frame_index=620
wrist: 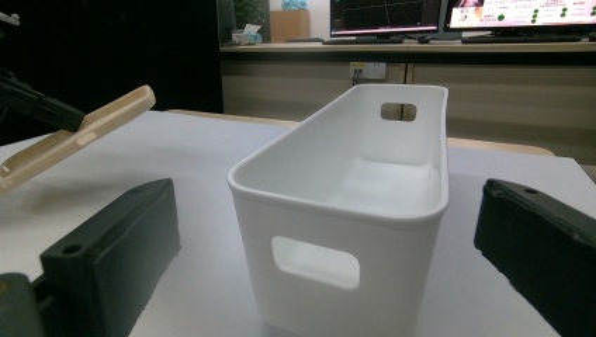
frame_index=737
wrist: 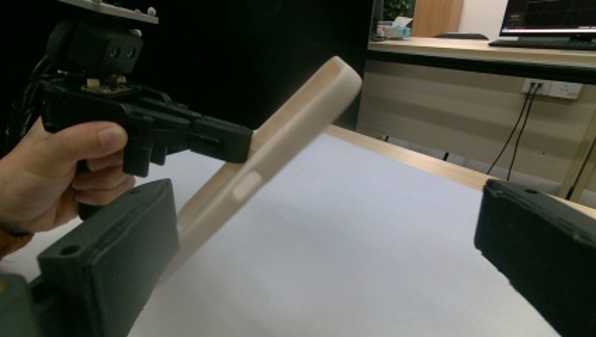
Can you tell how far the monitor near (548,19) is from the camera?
~135 cm
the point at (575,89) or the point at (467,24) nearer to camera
The point at (575,89)
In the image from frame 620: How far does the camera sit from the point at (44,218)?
~29 cm
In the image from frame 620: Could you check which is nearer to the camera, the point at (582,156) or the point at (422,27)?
The point at (582,156)
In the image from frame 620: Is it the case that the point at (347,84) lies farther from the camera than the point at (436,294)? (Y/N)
Y
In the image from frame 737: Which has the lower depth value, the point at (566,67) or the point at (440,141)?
The point at (566,67)
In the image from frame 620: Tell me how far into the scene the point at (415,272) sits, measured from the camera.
~12 cm
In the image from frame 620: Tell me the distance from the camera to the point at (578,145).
~126 cm
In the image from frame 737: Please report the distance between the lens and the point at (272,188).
~43 cm
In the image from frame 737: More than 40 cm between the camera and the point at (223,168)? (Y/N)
N
